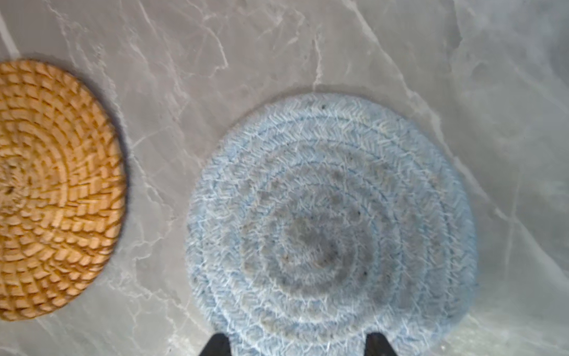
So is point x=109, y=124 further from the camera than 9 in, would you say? nope
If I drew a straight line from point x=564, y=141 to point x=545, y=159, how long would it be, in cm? about 0.8 cm
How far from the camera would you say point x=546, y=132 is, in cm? about 12.0 cm
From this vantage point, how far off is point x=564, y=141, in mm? about 119 mm
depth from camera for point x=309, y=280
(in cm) about 14.0 cm
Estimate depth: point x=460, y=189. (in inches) about 5.0 in
